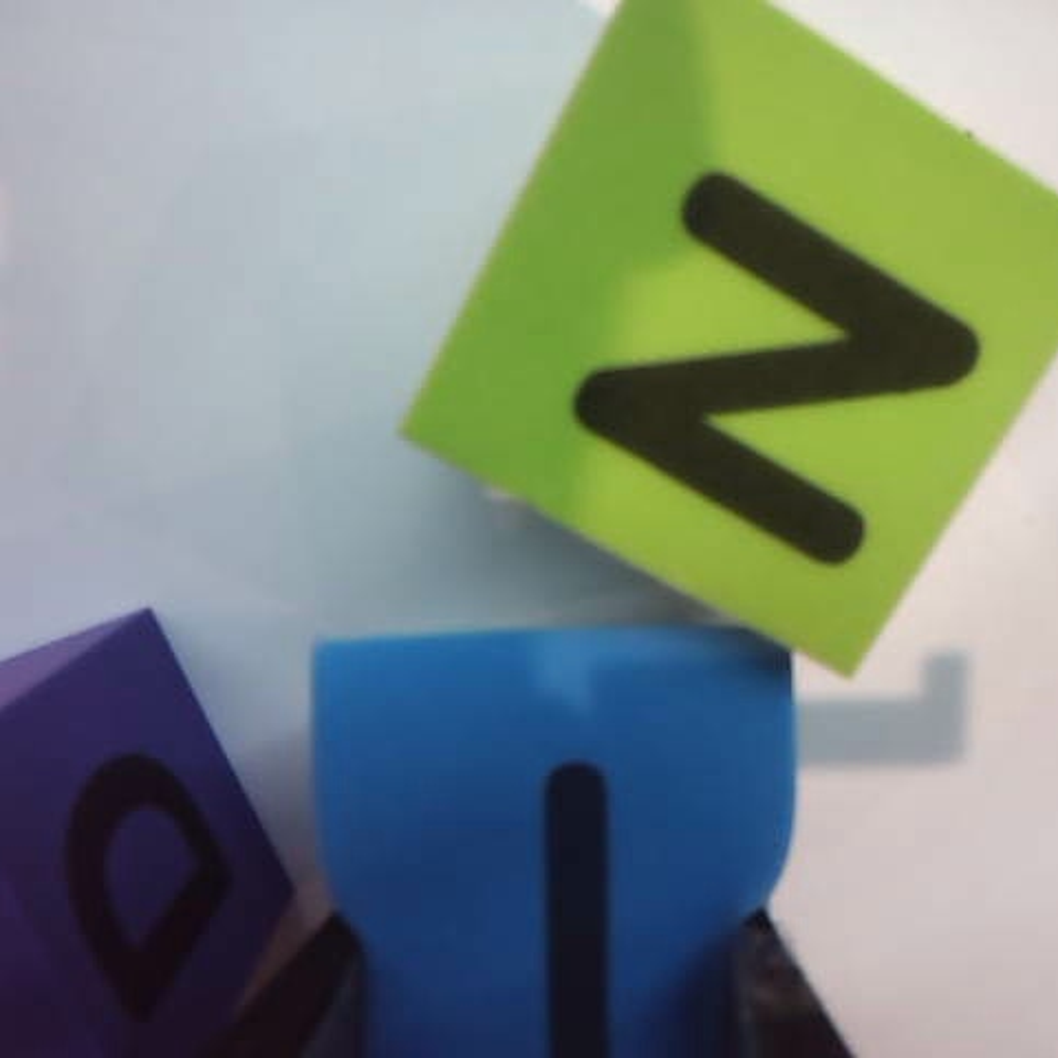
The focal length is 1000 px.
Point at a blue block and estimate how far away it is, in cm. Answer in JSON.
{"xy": [556, 810], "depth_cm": 10.0}
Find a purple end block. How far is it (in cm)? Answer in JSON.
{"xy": [111, 887], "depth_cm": 11.1}
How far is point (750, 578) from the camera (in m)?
0.09
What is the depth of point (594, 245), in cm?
8.3
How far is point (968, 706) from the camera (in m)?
0.15
